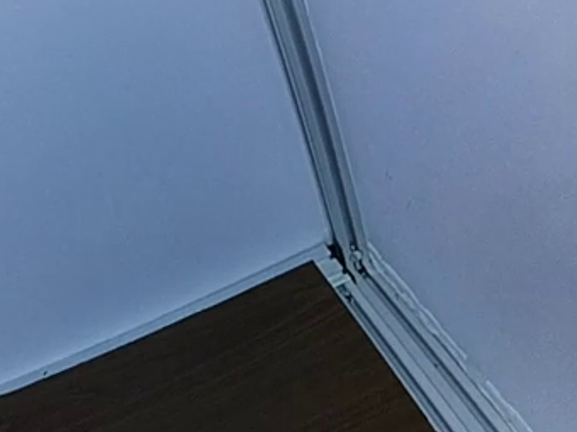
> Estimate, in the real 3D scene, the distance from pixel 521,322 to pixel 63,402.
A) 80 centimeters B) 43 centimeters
B
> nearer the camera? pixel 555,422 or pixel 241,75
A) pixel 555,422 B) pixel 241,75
A
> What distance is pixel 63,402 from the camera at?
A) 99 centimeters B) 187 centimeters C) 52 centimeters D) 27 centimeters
C
